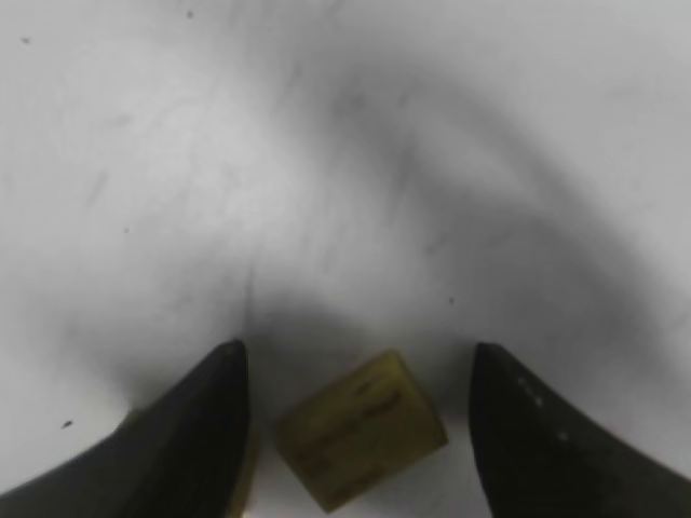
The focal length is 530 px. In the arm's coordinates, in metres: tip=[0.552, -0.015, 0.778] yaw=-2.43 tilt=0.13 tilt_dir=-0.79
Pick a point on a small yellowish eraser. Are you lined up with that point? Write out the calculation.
Small yellowish eraser: at (361, 442)
Spot straight below the gripper: (357, 397)
Error right in the image ≈ 0.001 m
Error up in the image ≈ -0.007 m
Image right, in the arm's axes = (cos(yaw), sin(yaw)) = (cos(-2.43), sin(-2.43)) = (-0.757, -0.653)
Image up, in the arm's axes = (-sin(yaw), cos(yaw)) = (0.653, -0.757)
Move = error right × image right + error up × image up = 0.001 × (-0.757, -0.653) + (-0.007) × (0.653, -0.757) = (-0.005, 0.005) m
New position = tip + move = (0.552, -0.015) + (-0.005, 0.005) = (0.547, -0.010) m
Length of the move = √((-0.005)² + 0.005²) = 0.007 m
Lined up (within 0.02 m)? 0.007 < 0.02, so yes
